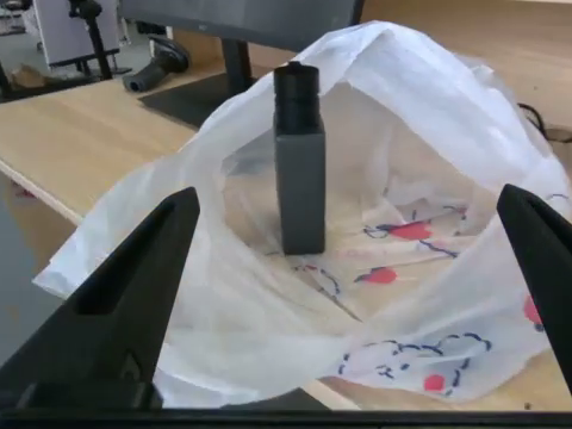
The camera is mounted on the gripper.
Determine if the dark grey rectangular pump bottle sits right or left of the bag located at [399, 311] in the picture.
Left

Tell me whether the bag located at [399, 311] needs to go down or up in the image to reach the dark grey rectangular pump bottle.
Up

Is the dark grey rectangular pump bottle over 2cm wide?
Yes

